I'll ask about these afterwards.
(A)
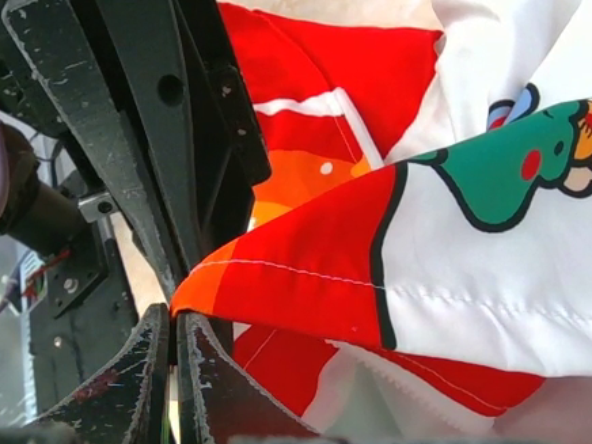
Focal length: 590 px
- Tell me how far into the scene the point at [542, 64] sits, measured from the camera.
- 12.0 inches.
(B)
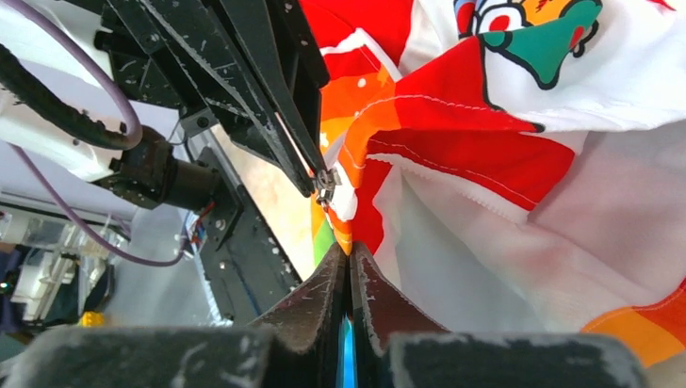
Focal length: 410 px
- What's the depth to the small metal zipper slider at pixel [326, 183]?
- 5.9 inches.
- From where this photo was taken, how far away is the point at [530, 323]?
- 8.5 inches.
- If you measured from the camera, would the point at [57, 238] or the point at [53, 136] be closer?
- The point at [53, 136].
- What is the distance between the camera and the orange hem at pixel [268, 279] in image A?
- 5.6 inches.
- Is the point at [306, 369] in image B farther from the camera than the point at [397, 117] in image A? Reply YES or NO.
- NO.
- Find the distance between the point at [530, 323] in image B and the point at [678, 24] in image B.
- 6.3 inches.
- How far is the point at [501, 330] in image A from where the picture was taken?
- 7.2 inches.
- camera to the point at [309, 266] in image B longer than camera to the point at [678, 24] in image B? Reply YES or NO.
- YES.
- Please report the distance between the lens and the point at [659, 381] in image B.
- 6.7 inches.
